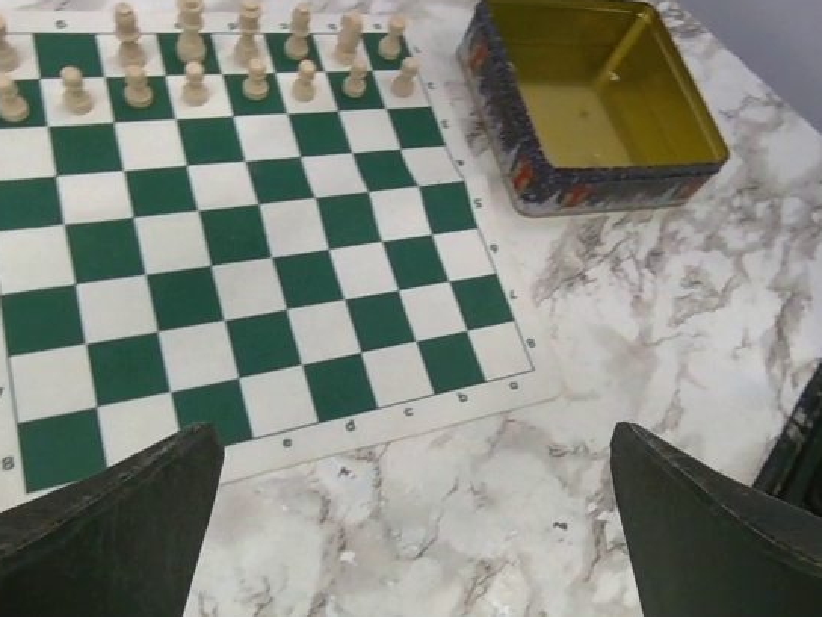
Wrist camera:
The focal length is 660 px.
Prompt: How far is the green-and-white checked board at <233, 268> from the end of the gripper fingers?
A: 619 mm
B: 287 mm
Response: B: 287 mm

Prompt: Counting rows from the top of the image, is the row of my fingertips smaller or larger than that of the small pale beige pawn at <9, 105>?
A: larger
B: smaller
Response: A: larger

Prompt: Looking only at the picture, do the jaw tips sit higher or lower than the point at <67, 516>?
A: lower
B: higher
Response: B: higher

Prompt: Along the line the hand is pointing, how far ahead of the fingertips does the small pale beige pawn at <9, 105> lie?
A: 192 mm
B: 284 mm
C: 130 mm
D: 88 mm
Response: B: 284 mm

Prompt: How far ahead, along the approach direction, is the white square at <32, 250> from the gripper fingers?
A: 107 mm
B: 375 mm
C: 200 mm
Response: C: 200 mm

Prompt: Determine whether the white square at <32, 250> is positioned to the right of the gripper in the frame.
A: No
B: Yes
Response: A: No

